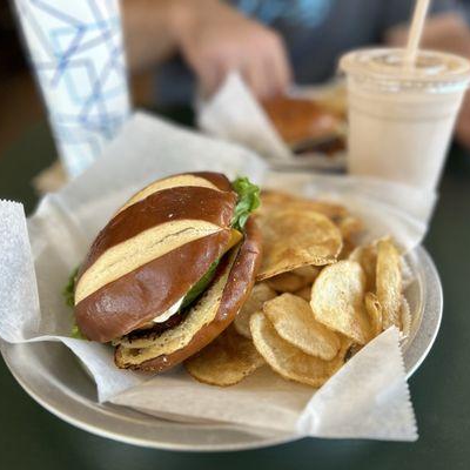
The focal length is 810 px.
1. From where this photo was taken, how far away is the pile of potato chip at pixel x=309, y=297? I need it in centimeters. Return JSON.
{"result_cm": 48.6}
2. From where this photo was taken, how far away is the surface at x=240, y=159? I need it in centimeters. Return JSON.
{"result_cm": 66.5}
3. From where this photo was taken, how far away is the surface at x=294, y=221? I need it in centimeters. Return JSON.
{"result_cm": 53.5}
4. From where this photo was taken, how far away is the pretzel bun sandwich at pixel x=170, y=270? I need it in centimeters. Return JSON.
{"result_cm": 42.2}
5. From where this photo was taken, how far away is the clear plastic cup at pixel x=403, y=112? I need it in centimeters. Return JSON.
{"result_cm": 59.6}
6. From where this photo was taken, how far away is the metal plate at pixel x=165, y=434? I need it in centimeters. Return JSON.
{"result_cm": 39.5}
